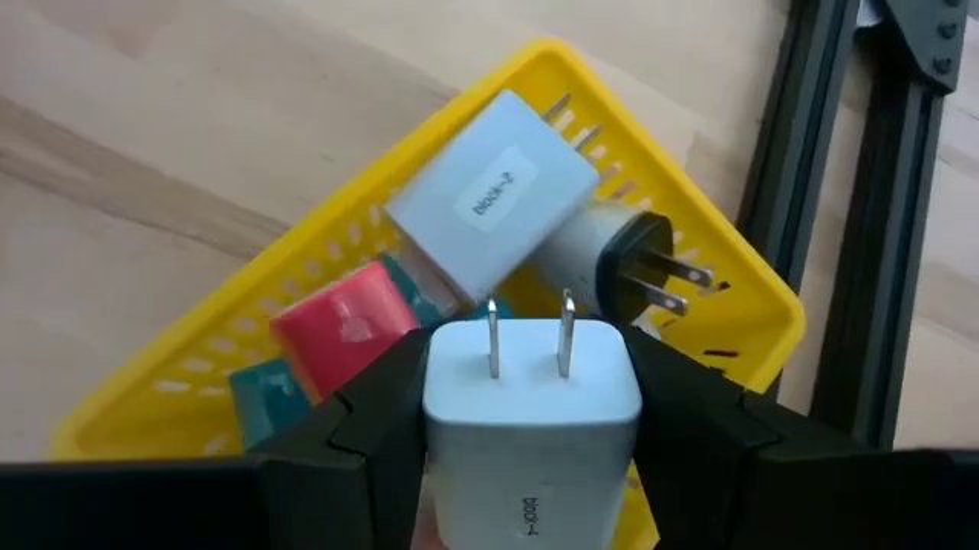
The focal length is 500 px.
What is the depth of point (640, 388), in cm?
8.7
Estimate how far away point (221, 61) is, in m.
0.171
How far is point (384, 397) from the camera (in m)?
0.074
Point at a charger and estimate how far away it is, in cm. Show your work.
Position in the image: (531, 402)
Edges: (427, 422), (637, 422)
Size in pixels = 637 - 427 = 210 px
Actual size ≈ 3.4 cm
Depth = focal length * actual size / size in pixels = 500 * 3.4 / 210 = 8.1 cm
